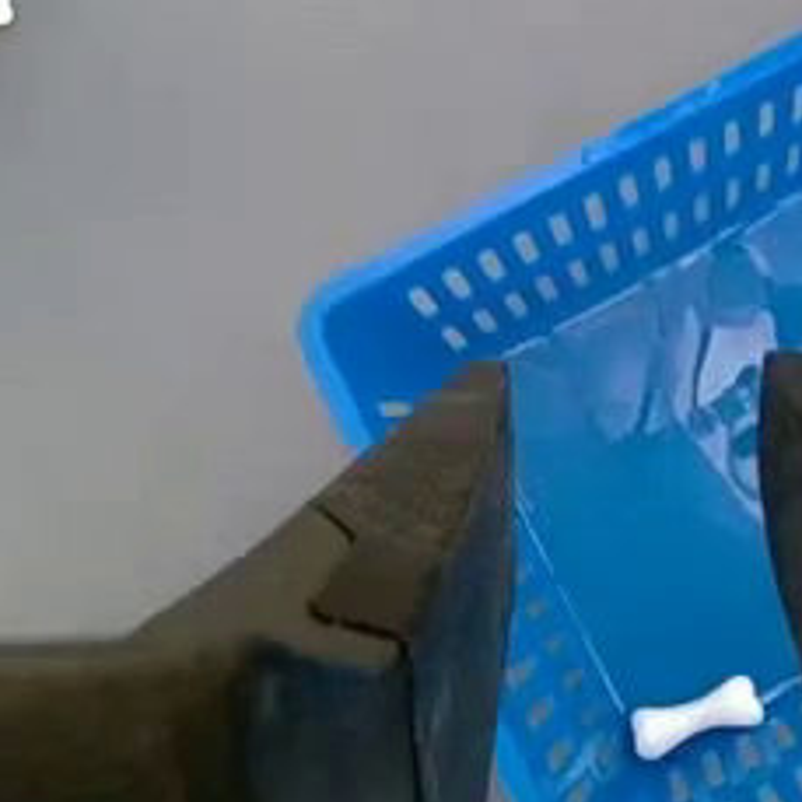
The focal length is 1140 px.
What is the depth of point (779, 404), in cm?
9.6
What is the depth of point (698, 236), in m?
0.233
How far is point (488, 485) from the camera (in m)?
0.083
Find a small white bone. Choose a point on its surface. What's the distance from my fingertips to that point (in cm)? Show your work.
Where the fingertips would meet: pixel (634, 432), depth ~ 10.9 cm
Small white bone: pixel (730, 709), depth ~ 21.2 cm
Ahead = object depth - fingertip depth = 21.2 - 10.9 = 10.3 cm
Right of the fingertips ~ 2.8 cm
Down from the fingertips ~ 6.9 cm
Distance = sqrt(ahead**2 + right**2 + down**2) = sqrt(10.3**2 + 2.8**2 + 6.9**2) = 12.7 cm
